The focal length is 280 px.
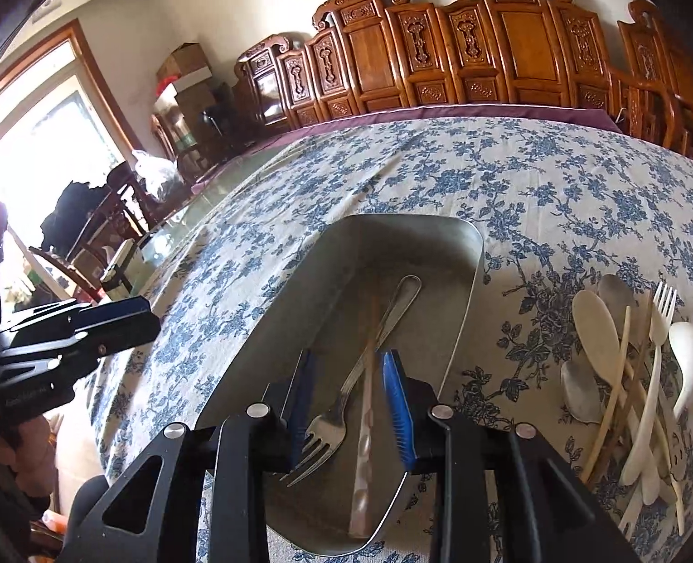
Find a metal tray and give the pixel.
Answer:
(468, 274)

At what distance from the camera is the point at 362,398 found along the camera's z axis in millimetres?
169

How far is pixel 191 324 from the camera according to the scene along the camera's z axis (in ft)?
0.971

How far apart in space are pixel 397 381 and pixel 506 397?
0.092m

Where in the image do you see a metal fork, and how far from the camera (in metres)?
(329, 429), 0.160 metres

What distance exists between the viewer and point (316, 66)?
1.125 metres

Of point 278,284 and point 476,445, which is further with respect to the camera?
point 278,284

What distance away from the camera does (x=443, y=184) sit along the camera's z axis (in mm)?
307

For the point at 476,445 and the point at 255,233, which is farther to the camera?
the point at 255,233

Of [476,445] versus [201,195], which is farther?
[201,195]

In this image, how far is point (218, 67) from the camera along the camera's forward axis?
1390 mm

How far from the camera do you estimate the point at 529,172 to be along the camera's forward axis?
271 millimetres

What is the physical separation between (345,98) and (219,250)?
1.168 meters

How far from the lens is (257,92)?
1399mm

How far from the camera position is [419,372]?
168 millimetres

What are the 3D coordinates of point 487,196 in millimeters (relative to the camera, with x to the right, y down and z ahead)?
(153, -93, 265)

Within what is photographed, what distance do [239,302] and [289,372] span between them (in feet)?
0.414

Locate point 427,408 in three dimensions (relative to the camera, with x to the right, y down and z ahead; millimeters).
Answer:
(26, 41, 80)

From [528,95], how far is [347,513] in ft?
4.112
